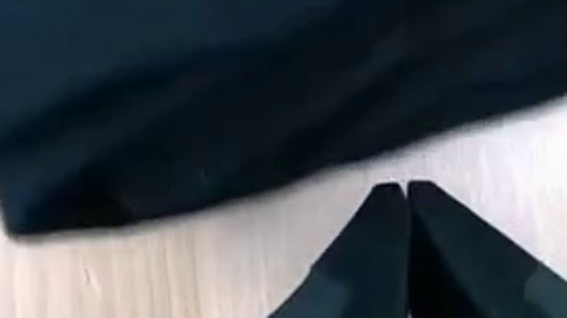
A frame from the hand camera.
Operator: Between the spot at pixel (280, 179) and the spot at pixel (352, 302), what's closest to the camera?
Robot: the spot at pixel (352, 302)
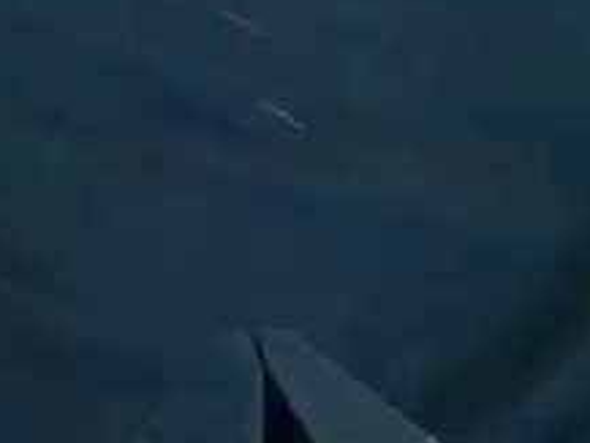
Operator: Between the spot at pixel (131, 112) and the spot at pixel (300, 362), what's closest to the camera?
Robot: the spot at pixel (300, 362)
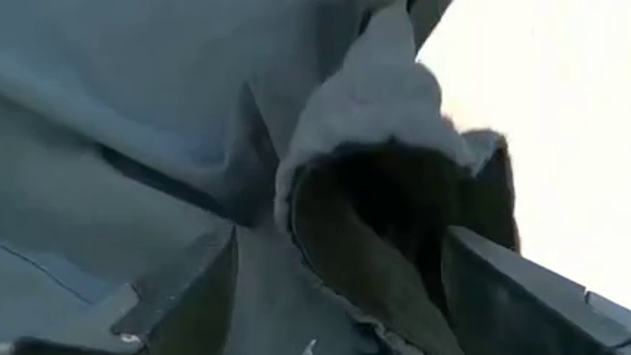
Operator: Between the spot at pixel (519, 272) and the spot at pixel (205, 32), what's closest to the camera?
Robot: the spot at pixel (519, 272)
